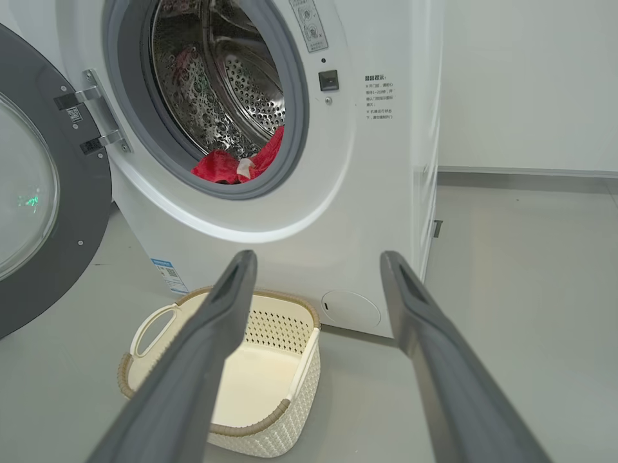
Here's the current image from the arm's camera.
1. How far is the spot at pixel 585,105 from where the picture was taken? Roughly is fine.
About 75 cm
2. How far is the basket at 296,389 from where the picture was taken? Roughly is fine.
About 39 cm
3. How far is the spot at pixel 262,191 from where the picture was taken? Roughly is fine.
About 50 cm
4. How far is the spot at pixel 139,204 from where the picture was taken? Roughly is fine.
About 61 cm
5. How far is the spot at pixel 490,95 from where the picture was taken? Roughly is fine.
About 81 cm
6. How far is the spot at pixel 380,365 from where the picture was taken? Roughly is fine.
About 56 cm
